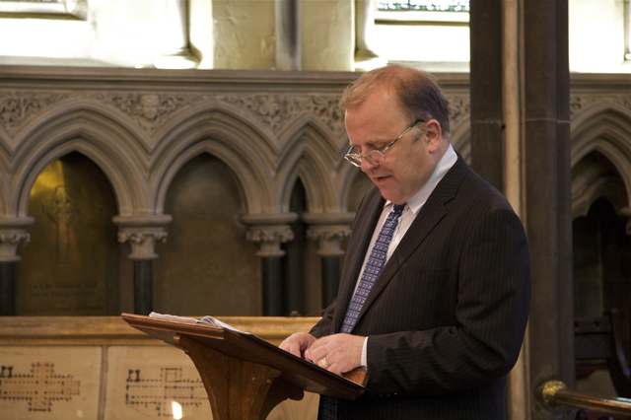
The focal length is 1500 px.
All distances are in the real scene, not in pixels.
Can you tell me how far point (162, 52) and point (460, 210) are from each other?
337 inches

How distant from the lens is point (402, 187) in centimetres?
284

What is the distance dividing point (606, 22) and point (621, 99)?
38.8 inches

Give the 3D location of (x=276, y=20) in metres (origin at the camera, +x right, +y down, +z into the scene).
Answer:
(-0.29, -1.39, 11.02)

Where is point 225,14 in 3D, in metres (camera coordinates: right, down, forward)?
(-0.66, -1.43, 11.01)

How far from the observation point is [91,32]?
1091 centimetres

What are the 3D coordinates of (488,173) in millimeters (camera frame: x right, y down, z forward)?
(668, -143, 5797)

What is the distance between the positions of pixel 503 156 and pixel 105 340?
66.4 inches

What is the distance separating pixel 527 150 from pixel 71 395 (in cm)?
195

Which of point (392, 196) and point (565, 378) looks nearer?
point (392, 196)

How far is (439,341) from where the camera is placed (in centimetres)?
258

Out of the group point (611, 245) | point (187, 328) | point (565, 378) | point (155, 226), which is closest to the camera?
point (187, 328)

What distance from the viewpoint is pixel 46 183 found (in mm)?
11102

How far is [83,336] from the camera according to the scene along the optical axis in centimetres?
545

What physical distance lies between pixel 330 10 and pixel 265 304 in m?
2.28

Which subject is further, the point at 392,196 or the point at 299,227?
the point at 299,227

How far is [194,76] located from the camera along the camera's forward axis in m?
10.2

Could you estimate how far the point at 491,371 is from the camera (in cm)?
254

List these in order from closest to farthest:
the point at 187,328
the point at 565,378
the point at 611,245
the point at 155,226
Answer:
the point at 187,328 < the point at 565,378 < the point at 155,226 < the point at 611,245

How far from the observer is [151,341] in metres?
5.48

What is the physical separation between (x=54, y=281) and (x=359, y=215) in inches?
312

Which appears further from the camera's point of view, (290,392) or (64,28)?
(64,28)

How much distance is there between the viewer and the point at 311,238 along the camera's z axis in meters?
11.3
